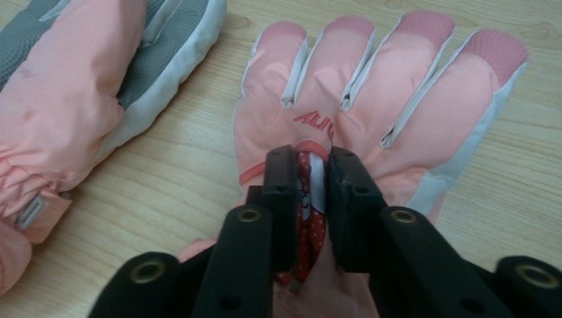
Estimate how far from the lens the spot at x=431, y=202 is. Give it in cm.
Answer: Approx. 11.3 centimeters.
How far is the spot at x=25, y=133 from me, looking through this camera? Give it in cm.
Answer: Approx. 11.2 centimeters.
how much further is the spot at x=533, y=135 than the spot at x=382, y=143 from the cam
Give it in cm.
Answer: Approx. 5.0 centimeters.
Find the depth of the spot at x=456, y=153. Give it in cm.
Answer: Approx. 10.0 centimeters.
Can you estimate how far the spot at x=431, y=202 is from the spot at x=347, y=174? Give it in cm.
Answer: Approx. 5.0 centimeters.
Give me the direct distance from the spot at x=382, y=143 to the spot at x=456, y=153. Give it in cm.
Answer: Approx. 2.5 centimeters.
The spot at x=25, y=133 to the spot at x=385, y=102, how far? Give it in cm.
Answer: Approx. 14.1 centimeters.
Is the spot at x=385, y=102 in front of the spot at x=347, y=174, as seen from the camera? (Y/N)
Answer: N.
